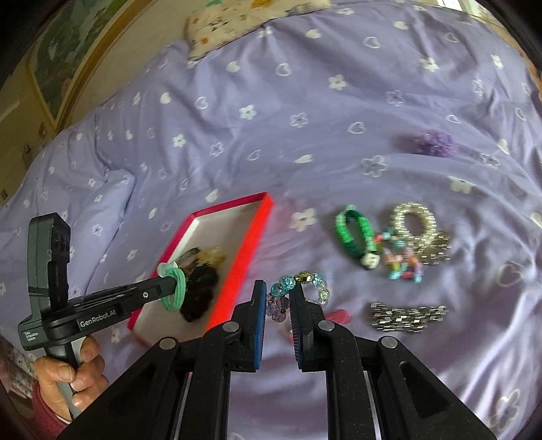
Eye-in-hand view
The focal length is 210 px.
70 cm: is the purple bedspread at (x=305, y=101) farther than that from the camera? no
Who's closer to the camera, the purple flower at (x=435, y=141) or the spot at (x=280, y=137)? purple flower at (x=435, y=141)
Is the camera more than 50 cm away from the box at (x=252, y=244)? no
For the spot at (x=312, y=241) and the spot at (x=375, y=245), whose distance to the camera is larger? spot at (x=312, y=241)
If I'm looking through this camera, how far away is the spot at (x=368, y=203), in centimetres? 26.1
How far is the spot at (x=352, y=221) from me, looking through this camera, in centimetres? 25.3
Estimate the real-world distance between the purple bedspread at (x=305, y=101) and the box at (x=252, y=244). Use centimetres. 38.7
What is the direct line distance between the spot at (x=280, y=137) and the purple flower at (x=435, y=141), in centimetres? 34.3
